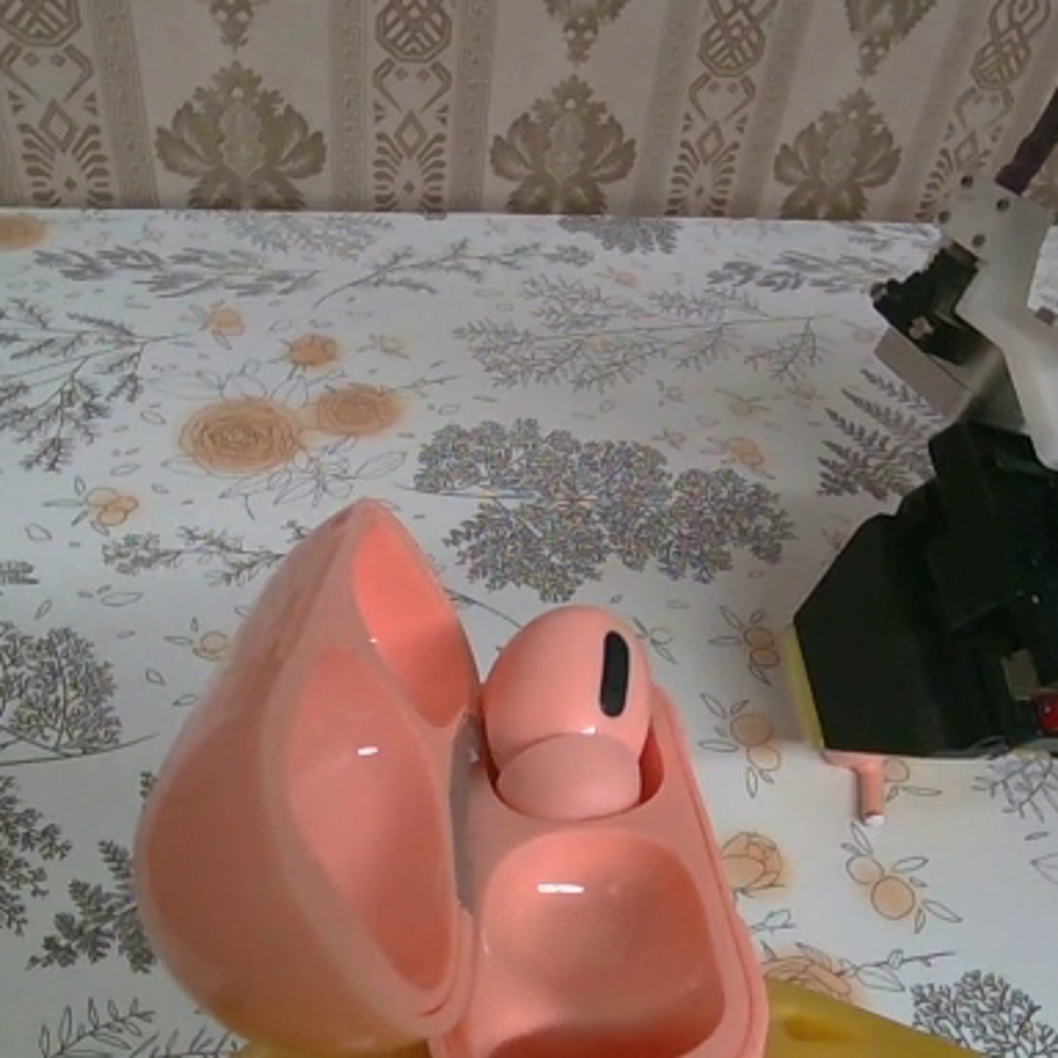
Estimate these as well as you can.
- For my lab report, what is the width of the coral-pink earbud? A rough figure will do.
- Roughly 14 mm.
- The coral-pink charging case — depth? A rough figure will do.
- Roughly 74 mm.
